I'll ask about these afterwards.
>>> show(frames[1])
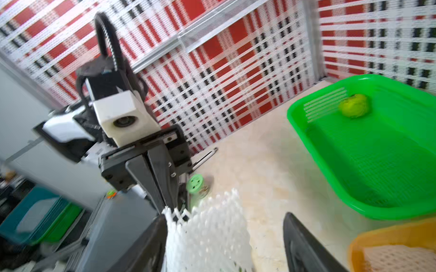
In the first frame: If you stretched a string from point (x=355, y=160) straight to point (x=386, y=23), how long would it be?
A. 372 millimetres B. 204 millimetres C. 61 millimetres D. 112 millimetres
A
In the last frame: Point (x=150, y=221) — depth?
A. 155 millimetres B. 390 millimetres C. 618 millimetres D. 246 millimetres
C
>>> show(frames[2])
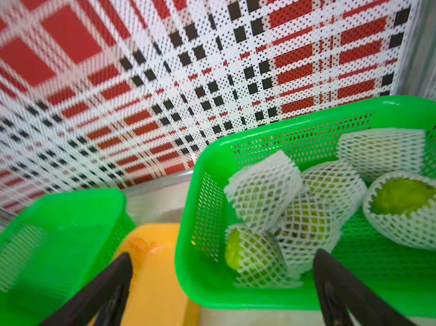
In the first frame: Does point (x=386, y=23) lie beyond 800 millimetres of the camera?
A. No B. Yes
A
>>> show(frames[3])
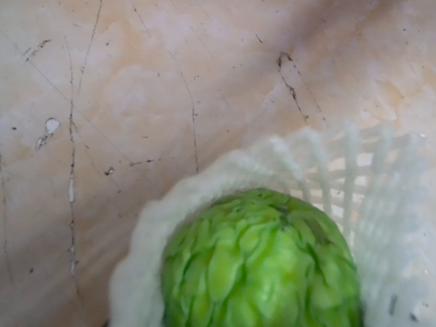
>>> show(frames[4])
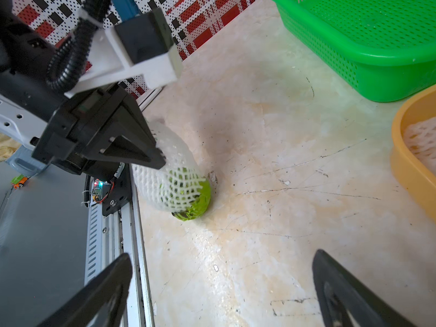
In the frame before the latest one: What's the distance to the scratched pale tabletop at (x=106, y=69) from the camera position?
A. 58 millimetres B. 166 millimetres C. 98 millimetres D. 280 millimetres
B
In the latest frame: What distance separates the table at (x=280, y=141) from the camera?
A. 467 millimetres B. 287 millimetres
B
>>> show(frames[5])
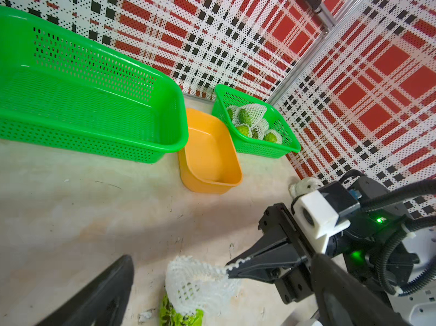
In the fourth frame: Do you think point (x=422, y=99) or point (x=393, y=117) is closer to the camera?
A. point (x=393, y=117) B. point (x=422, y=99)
B
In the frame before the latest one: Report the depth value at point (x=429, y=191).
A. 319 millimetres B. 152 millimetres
B
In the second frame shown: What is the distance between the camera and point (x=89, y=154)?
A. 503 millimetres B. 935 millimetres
A
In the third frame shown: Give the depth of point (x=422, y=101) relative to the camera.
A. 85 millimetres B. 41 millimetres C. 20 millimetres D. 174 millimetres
D
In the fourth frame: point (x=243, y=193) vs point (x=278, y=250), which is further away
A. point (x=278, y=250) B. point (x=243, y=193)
B
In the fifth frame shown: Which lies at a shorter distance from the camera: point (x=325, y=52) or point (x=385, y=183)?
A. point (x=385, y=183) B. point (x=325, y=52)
A
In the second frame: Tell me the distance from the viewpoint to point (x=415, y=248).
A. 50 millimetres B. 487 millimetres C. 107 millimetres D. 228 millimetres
D
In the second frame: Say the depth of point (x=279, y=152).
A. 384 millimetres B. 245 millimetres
B
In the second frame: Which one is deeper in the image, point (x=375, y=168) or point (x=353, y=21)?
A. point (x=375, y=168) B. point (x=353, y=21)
B
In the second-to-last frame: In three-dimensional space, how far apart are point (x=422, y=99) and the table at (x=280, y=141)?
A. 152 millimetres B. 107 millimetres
A
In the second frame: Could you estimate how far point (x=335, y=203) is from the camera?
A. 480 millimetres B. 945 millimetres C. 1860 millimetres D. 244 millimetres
D
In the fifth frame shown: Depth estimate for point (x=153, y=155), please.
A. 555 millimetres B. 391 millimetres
B
